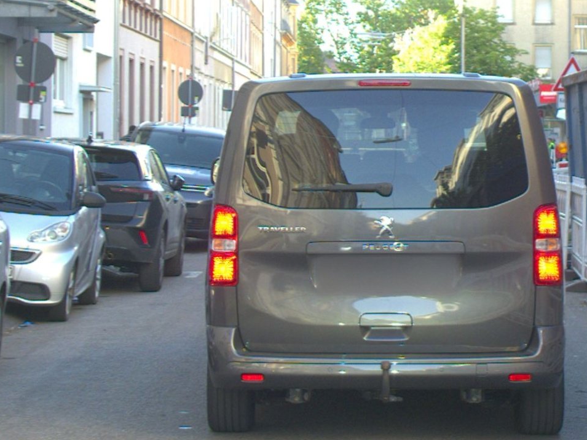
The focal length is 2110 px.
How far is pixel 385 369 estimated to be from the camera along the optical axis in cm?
1012

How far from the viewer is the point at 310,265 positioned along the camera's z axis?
1013 centimetres

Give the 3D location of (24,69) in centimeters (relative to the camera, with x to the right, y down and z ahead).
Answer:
(-412, -229, 3218)

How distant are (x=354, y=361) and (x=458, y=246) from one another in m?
0.75

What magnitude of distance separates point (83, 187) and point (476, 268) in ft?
33.9

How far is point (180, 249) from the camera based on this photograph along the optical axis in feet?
72.3

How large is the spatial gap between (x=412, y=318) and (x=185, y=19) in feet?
167

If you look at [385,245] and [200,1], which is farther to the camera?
[200,1]

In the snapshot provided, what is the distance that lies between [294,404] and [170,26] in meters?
46.4

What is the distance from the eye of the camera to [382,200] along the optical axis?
10083 mm

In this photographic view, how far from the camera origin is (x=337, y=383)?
10.0 meters

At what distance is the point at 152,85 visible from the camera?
52654 mm

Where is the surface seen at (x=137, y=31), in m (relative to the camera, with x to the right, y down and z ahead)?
(-3.60, -4.34, 48.54)

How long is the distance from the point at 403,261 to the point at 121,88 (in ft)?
109

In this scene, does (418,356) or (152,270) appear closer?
(418,356)

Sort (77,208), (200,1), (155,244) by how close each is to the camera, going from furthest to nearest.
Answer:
(200,1)
(155,244)
(77,208)

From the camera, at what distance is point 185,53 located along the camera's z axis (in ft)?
200

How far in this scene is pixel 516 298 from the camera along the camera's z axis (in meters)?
10.1

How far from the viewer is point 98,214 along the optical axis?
61.8ft

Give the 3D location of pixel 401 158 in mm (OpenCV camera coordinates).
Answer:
(522, -293, 10183)

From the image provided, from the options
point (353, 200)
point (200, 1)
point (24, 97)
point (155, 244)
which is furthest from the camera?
point (200, 1)

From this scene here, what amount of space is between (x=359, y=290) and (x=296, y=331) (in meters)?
0.36
